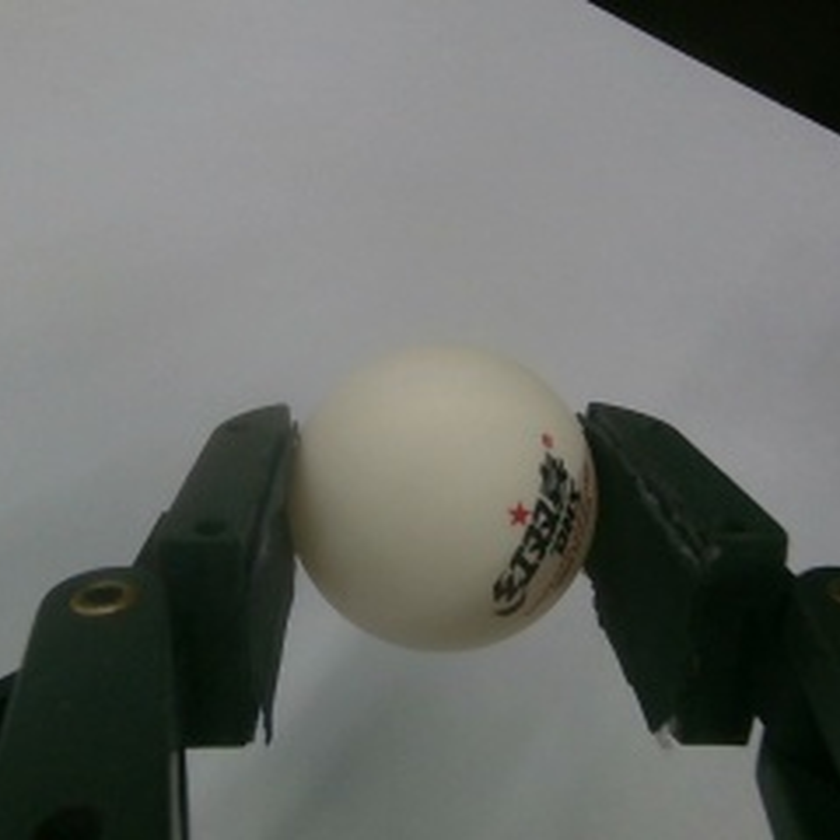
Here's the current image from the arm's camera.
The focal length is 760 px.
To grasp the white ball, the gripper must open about 3 centimetres.
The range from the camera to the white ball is 7 centimetres.
